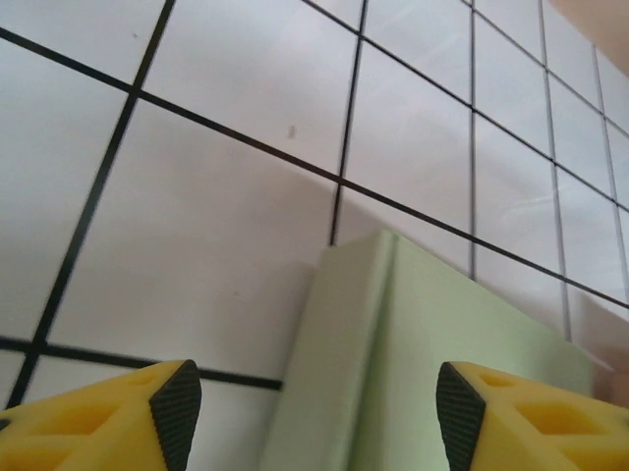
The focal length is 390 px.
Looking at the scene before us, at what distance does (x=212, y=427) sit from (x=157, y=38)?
0.16m

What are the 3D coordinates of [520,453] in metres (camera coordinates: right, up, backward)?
(0.031, -0.032, -0.058)

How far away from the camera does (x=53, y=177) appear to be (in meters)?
0.13

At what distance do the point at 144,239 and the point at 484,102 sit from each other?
25.6cm

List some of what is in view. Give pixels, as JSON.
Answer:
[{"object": "box", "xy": [432, 334]}]

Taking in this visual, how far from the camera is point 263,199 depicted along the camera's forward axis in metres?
0.17

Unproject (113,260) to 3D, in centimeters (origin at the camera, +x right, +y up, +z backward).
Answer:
(-7.0, -0.8, -13.6)

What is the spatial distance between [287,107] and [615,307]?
12.20 inches

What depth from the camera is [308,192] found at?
18.5 cm

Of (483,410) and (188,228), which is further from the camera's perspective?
(188,228)

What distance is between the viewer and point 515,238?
0.26m

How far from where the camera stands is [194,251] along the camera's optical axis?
151 mm

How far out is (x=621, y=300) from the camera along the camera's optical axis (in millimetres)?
320

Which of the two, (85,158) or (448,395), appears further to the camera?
(85,158)

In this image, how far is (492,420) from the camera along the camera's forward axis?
0.217ft

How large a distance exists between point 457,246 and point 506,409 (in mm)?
174

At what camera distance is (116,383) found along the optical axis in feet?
0.26
